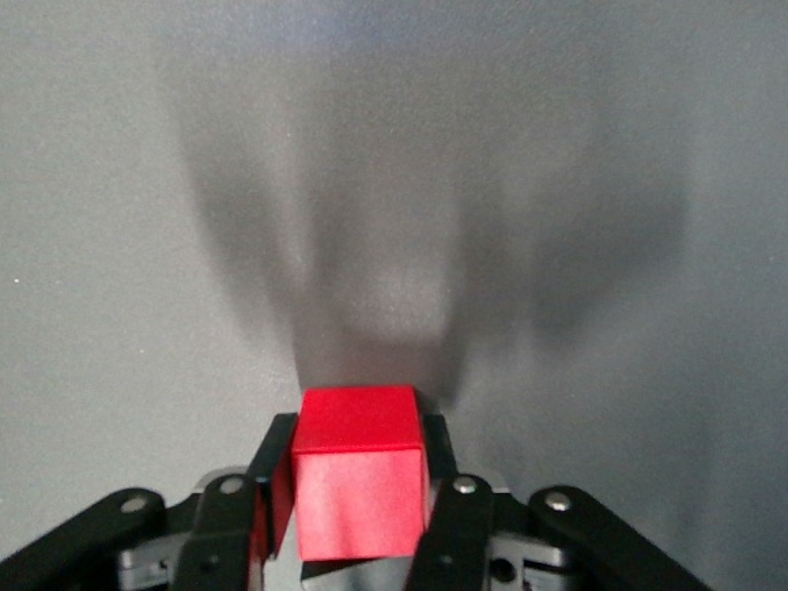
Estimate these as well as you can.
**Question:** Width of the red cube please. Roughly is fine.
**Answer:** ~3 centimetres

